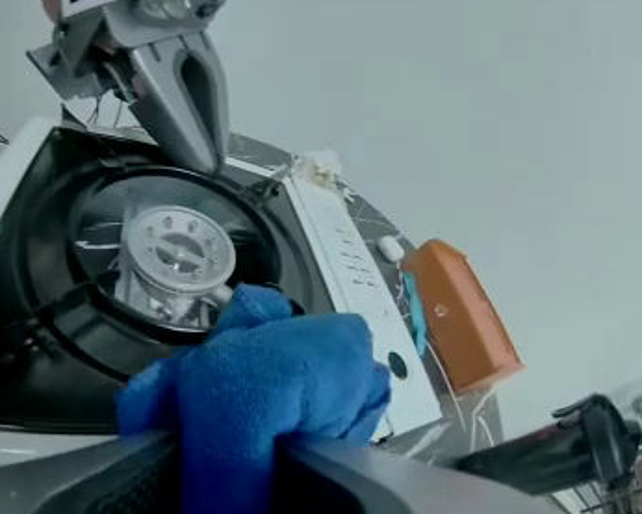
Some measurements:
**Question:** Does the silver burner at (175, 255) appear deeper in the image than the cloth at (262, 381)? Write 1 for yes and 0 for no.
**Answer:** 1

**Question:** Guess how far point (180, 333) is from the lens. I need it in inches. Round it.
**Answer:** The depth is 4in.

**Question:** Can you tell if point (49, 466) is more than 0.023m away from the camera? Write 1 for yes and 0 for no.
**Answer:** 1

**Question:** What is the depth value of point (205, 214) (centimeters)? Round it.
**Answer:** Point (205, 214) sits about 19cm away.

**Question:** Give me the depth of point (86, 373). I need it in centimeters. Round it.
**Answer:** It's about 8cm away.

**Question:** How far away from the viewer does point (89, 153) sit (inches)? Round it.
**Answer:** It's about 6in away.

